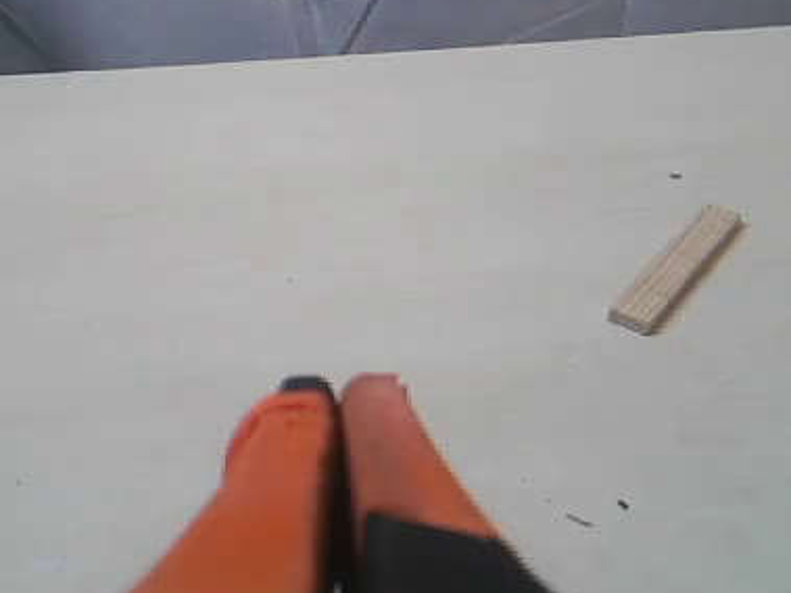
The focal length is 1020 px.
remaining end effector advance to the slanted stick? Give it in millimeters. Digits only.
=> 333
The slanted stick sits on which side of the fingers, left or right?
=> right
